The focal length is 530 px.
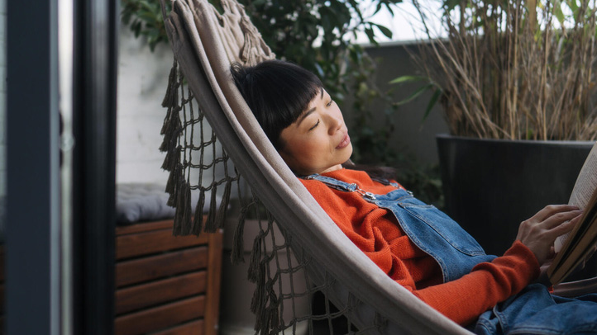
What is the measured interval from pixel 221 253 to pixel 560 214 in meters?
1.14

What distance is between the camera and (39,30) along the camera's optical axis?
78 centimetres

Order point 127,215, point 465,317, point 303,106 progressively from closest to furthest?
point 465,317
point 303,106
point 127,215

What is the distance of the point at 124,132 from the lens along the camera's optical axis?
6.80 ft

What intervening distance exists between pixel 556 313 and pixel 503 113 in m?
0.98

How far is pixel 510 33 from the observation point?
1534 mm

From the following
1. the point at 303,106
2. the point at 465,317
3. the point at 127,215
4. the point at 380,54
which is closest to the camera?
the point at 465,317

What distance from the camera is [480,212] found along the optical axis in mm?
1549

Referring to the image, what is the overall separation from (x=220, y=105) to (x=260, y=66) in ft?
0.55

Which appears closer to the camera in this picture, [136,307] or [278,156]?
[278,156]

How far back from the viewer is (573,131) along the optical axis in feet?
5.11

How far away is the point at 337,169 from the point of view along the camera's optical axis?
1078mm

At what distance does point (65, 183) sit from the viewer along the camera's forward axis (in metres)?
0.99

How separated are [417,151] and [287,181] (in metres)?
1.86

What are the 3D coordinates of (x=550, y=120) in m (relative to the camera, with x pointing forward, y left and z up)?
(1.57, -0.75, 0.14)

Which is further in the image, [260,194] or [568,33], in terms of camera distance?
[568,33]

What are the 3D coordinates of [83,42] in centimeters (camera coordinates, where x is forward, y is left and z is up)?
(106, 44, 25)

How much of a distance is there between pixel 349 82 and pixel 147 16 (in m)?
1.22

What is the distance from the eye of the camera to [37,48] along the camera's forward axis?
2.55 feet

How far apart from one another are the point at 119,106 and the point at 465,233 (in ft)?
4.94

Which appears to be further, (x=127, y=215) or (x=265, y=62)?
(x=127, y=215)

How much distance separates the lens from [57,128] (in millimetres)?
816

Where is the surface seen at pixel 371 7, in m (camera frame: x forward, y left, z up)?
(2.19, -0.31, 0.67)
